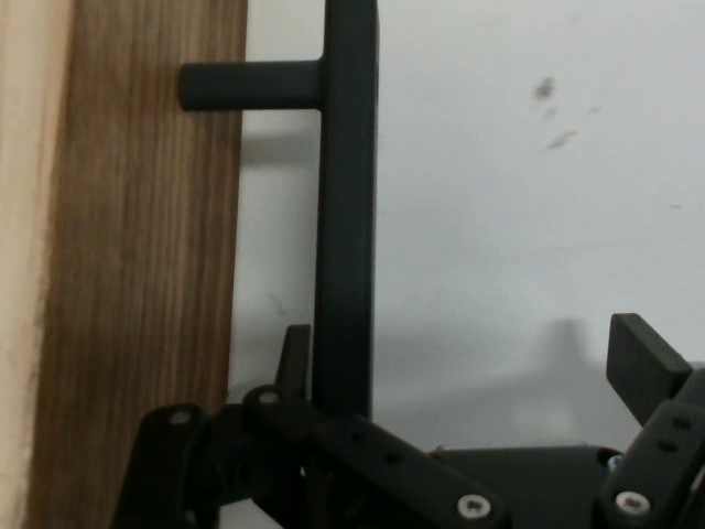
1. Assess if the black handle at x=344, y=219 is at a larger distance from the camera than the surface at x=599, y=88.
No
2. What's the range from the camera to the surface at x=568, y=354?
8.8 inches
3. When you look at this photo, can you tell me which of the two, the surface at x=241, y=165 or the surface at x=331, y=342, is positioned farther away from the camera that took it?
The surface at x=241, y=165
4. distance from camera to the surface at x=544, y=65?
9.5 inches
